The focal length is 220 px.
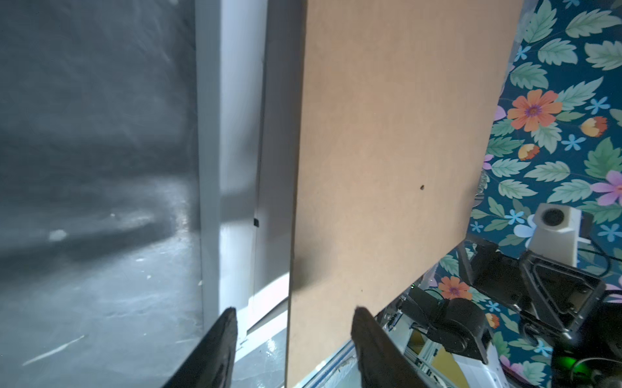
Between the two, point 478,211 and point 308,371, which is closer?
point 308,371

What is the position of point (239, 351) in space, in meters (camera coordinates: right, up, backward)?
(-0.023, -0.046, -0.066)

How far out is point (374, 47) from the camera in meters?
0.090

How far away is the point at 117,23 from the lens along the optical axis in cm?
7.1

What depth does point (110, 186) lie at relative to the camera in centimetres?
8.4

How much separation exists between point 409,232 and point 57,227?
0.641 ft

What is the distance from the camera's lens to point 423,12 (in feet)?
0.357

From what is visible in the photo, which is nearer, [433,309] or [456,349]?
[456,349]

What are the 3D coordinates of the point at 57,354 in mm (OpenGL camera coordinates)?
(-113, -67, -89)

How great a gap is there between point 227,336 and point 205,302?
0.250 feet

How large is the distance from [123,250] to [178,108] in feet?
0.214

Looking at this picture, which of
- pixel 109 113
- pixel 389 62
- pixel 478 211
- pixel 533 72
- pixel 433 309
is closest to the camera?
pixel 109 113

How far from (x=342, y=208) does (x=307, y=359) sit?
0.272 feet

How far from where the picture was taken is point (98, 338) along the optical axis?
9.9cm

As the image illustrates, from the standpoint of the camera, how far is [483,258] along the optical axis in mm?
320

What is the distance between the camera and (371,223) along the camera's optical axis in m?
0.128

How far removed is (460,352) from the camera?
0.376 meters

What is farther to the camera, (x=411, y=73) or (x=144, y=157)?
(x=411, y=73)

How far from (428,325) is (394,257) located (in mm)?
351

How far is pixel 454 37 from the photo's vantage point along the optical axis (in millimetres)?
139

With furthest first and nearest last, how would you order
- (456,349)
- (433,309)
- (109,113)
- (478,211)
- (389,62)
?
1. (478,211)
2. (433,309)
3. (456,349)
4. (389,62)
5. (109,113)

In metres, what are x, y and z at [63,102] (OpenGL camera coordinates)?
(-0.082, 0.029, -0.068)

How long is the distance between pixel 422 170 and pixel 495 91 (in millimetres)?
154
